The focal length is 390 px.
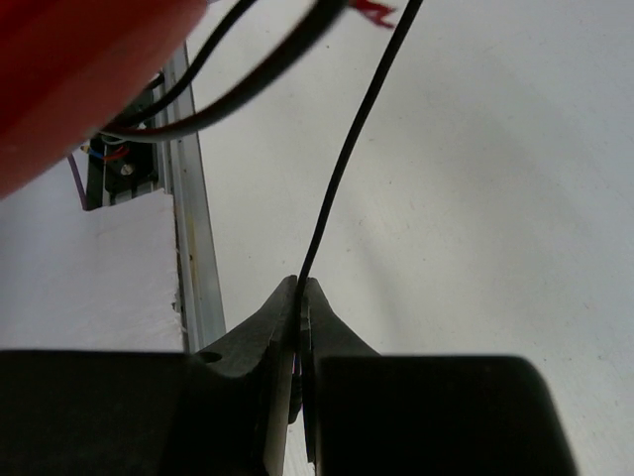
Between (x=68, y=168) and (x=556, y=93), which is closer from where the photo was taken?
(x=556, y=93)

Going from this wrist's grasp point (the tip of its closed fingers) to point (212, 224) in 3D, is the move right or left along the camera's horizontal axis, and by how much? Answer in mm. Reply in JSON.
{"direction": "left", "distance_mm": 111}

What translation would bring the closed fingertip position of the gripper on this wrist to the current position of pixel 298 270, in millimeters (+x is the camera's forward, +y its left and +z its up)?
(233, 12, -9)

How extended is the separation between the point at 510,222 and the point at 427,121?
156mm

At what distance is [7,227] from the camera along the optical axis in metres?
0.515

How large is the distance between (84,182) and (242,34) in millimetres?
336

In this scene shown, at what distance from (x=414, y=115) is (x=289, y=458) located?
425mm

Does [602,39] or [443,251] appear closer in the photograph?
[443,251]

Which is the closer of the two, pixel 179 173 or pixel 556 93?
pixel 556 93

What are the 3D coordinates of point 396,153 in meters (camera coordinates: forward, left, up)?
(0.428, -0.088, 0.100)

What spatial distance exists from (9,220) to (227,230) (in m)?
0.334

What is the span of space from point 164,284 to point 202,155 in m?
0.181

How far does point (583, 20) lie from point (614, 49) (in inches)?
2.50

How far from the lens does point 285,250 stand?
0.397 meters

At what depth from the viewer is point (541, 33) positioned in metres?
0.472

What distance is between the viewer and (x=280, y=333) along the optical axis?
92 mm

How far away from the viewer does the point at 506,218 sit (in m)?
0.360

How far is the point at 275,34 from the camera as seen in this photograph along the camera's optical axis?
0.600 meters

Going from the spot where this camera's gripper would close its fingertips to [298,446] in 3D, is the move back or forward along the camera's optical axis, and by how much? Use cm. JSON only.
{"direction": "back", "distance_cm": 8.2}

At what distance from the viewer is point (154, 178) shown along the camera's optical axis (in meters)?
0.496

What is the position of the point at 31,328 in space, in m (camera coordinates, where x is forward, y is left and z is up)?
(0.419, 0.313, -0.093)

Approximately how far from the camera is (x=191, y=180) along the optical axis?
48.5 cm

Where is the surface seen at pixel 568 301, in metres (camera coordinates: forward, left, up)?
(0.311, -0.203, -0.047)

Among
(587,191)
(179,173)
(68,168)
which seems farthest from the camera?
(68,168)

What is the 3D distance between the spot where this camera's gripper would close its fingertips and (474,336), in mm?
220

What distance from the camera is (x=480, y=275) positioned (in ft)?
1.110

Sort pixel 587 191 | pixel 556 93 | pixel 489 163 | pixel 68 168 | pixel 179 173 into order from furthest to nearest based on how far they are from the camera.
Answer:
1. pixel 68 168
2. pixel 179 173
3. pixel 556 93
4. pixel 489 163
5. pixel 587 191
